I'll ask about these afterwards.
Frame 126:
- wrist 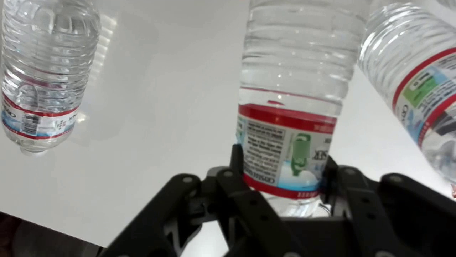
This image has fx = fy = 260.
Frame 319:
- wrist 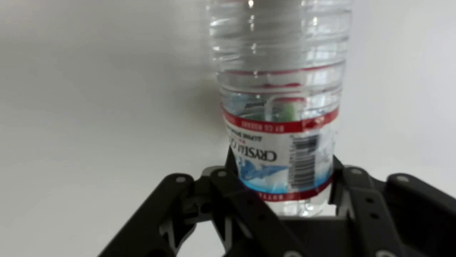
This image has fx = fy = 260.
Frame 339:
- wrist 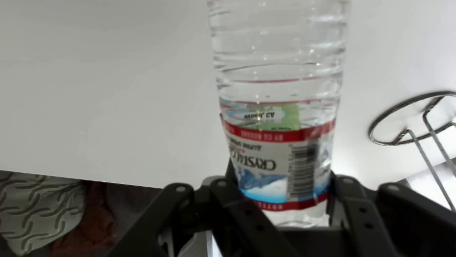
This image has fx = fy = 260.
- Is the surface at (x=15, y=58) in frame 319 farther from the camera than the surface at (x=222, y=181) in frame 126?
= yes
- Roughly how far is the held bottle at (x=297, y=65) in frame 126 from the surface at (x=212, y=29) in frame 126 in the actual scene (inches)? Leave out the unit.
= 6.3
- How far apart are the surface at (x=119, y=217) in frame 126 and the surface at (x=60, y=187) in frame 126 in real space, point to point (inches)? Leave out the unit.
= 4.4
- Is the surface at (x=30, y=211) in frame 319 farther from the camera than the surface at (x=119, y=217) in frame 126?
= no
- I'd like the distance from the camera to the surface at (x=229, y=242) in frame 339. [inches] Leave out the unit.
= 3.7
